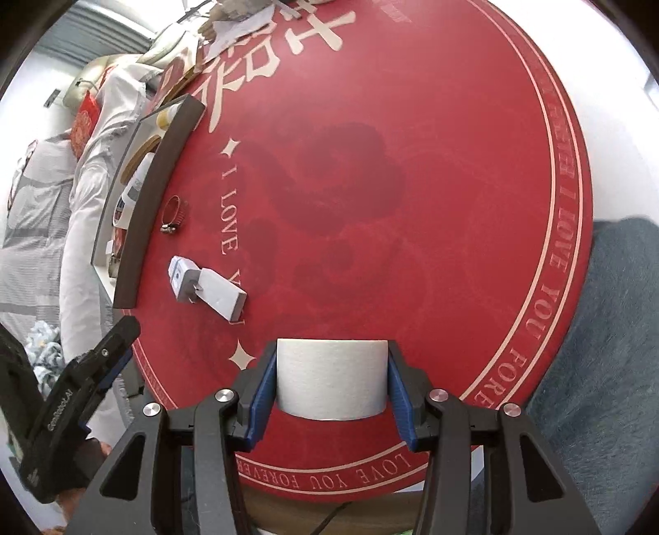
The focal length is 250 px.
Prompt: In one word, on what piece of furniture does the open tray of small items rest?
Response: Table

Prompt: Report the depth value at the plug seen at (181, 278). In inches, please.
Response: It's roughly 7.2 inches from the lens.

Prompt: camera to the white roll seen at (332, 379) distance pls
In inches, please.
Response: Around 3.3 inches.

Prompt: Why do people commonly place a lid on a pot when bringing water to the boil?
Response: A lid traps heat, so the water boils sooner and less energy is used.

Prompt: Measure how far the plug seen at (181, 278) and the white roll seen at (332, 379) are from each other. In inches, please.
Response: Close to 6.4 inches.

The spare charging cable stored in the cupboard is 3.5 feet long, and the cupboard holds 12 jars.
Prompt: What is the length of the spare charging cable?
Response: 3.5 feet

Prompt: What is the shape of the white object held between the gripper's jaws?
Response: Cylindrical

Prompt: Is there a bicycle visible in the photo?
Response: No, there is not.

